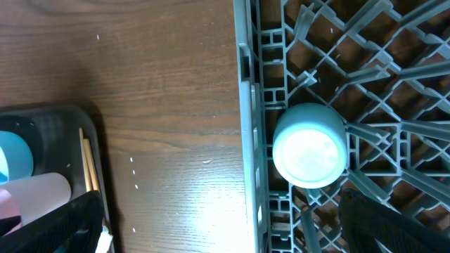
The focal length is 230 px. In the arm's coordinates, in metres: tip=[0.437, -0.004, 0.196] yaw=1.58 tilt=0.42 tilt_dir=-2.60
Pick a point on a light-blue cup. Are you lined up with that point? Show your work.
Light-blue cup: at (16, 157)
Going straight down, the gripper lands at: (249, 157)
Offset right in the image ≈ -0.361 m
Offset up in the image ≈ -0.033 m
Image right, in the arm's axes = (cos(yaw), sin(yaw)) = (cos(1.58), sin(1.58)) = (-0.009, 1.000)
Image up, in the arm's axes = (-sin(yaw), cos(yaw)) = (-1.000, -0.009)
Move = offset right × image right + offset up × image up = -0.361 × (-0.009, 1.000) + (-0.033) × (-1.000, -0.009) = (0.036, -0.361) m
New position = tip + move = (0.437, -0.004) + (0.036, -0.361) = (0.473, -0.365) m
Distance to move = √(0.036² + (-0.361)²) = 0.363 m
Lined up (within 0.02 m)? 0.363 ≥ 0.02, so no
